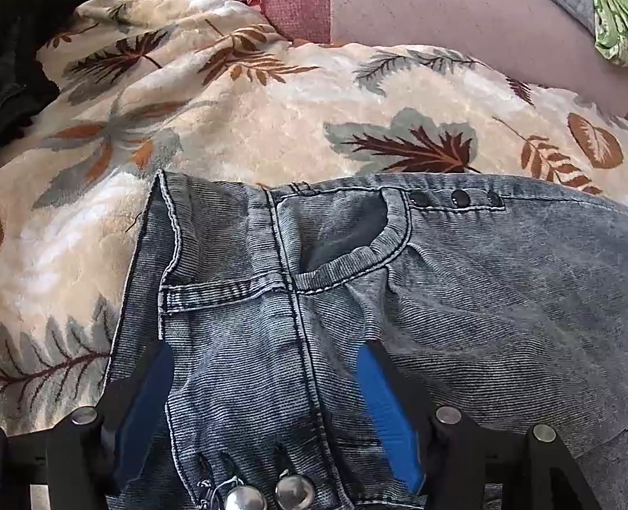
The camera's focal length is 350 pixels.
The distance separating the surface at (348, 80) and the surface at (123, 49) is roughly 26 centimetres.
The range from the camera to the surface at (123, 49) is 31 centimetres.
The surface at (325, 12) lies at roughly 39 centimetres from the camera.
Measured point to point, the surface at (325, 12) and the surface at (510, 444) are 48 centimetres apart.
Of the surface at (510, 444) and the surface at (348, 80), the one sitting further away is the surface at (348, 80).
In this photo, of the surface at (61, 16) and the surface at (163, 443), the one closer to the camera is the surface at (163, 443).
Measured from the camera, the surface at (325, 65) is 35 centimetres away.
